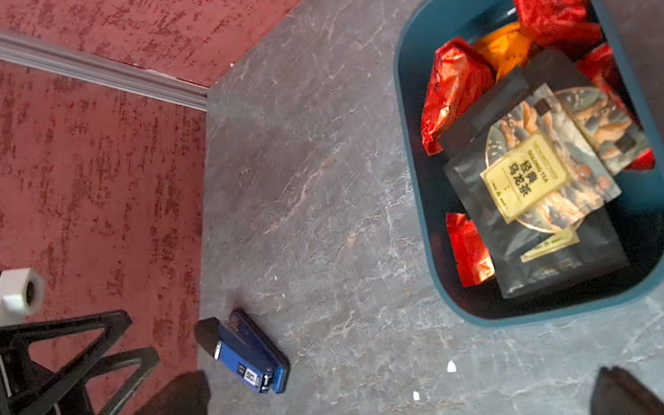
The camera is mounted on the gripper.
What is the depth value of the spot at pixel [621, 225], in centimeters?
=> 25.3
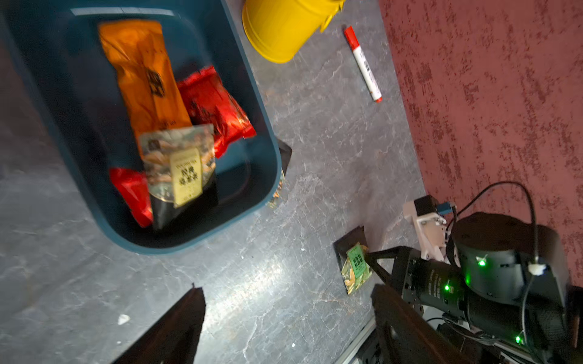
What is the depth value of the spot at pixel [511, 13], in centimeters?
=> 36.2
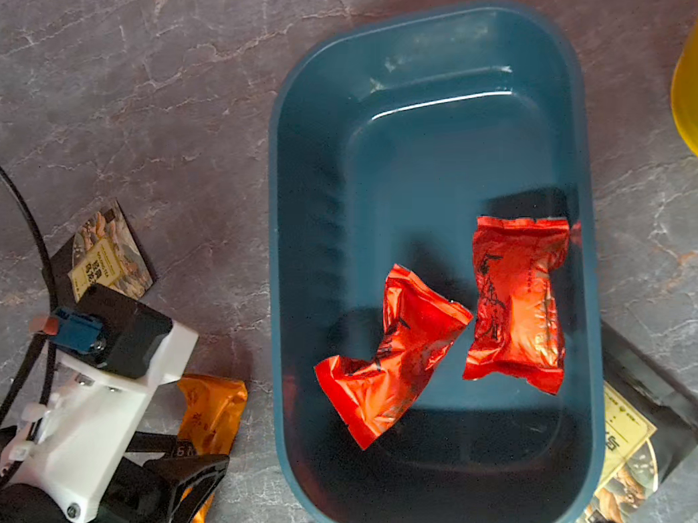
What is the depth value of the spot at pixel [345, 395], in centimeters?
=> 24.9
